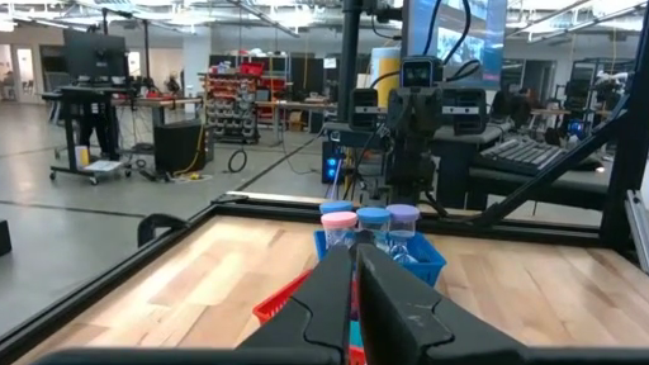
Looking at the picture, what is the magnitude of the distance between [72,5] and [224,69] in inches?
82.04

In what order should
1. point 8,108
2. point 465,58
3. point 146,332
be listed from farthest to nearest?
point 8,108 > point 465,58 > point 146,332

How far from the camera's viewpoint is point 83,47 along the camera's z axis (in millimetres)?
3720

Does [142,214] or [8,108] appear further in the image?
[8,108]

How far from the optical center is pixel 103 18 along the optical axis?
5062 millimetres

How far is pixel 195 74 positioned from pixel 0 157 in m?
2.496

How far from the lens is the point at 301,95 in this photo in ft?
17.808

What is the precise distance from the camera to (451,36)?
3.877ft

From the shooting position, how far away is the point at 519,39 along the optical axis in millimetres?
4749

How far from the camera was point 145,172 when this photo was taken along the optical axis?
4306 mm

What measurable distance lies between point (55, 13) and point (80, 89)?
216.1 cm

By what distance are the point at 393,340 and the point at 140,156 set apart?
508.1 cm

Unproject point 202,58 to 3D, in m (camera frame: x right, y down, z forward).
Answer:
(-1.599, -1.611, 5.331)

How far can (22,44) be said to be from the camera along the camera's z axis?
17.105ft

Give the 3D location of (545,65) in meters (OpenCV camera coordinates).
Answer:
(2.462, -1.307, 4.608)

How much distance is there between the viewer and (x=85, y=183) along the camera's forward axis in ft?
13.089

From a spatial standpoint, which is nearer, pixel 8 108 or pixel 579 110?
pixel 579 110

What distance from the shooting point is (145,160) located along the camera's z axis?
465.0 cm

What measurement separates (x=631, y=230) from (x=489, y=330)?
767 millimetres

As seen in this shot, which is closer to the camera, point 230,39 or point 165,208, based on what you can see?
point 165,208

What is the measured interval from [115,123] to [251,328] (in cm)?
444.8

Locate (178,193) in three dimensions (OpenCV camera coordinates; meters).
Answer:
(-1.374, 0.101, 3.813)

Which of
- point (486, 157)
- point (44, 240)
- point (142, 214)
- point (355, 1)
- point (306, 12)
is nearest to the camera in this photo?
point (486, 157)
